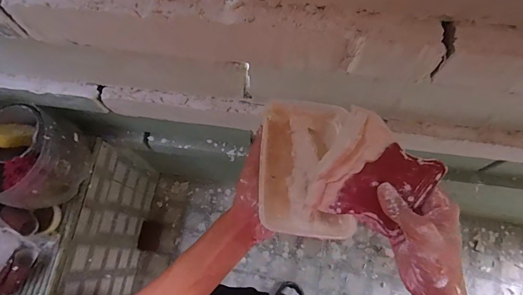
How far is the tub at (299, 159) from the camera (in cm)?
41.3
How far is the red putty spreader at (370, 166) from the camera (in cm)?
35.5
